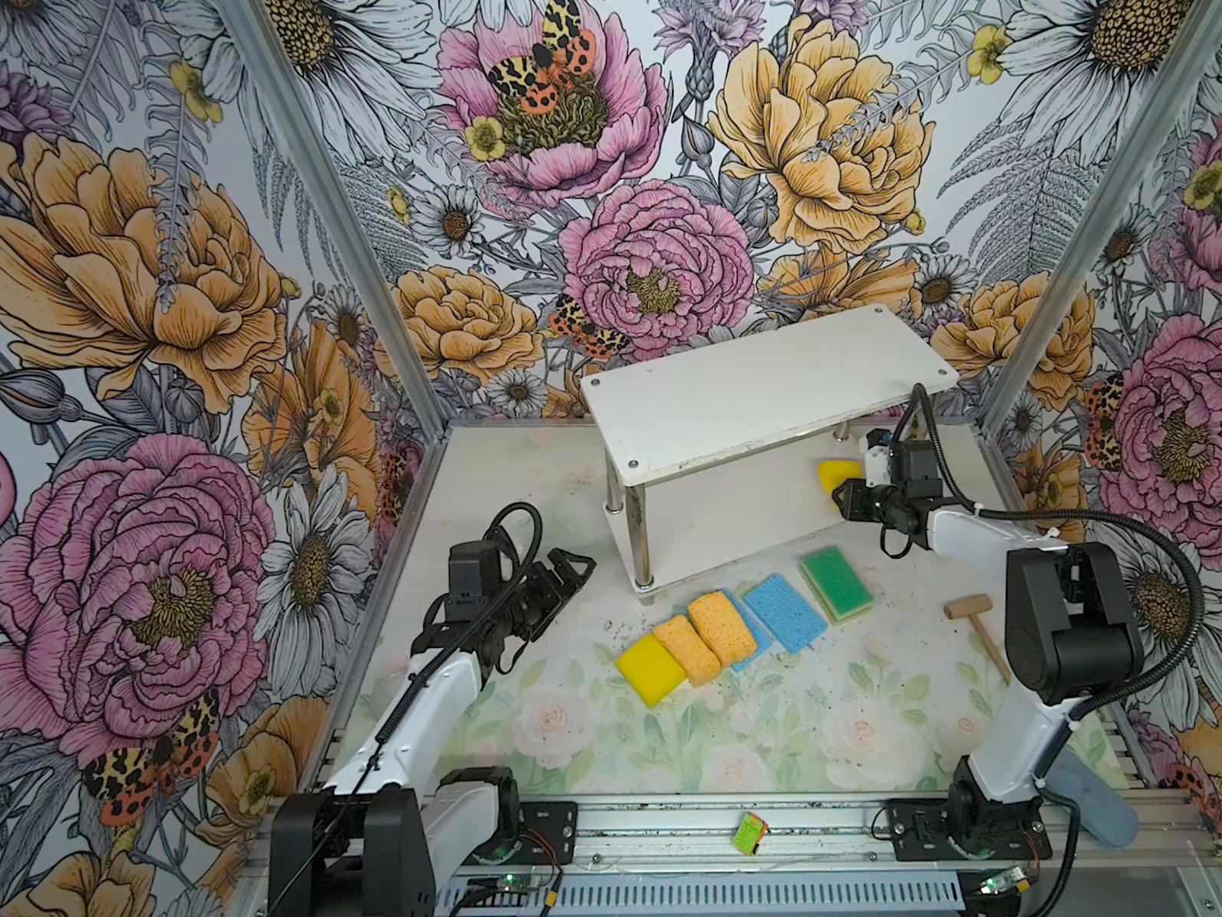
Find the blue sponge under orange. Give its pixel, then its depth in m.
(761, 633), 0.922 m
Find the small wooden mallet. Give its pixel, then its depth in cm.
(962, 607), 95.3 cm
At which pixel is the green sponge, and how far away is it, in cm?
(845, 597), 93.6 cm
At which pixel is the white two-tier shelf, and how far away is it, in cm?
(716, 457), 72.6 cm
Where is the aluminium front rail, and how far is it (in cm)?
(1128, 827), 74.3 cm
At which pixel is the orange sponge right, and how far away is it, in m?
(721, 627), 0.896 m
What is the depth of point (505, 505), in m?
0.772
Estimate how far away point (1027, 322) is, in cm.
110.9
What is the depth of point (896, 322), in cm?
90.8
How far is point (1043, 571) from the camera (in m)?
0.524
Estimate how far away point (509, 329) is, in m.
1.115
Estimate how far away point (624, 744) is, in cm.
82.8
